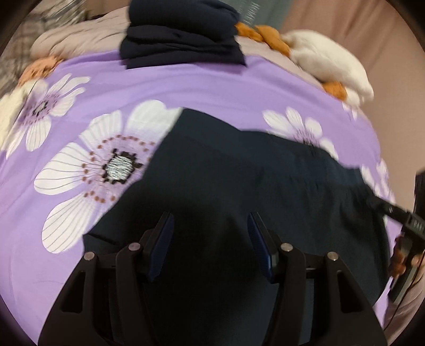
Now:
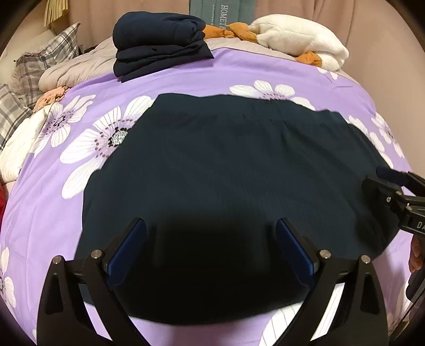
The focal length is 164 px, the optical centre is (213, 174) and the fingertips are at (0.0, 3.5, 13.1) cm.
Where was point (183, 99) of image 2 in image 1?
[216, 125]
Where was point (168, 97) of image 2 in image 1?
[195, 117]
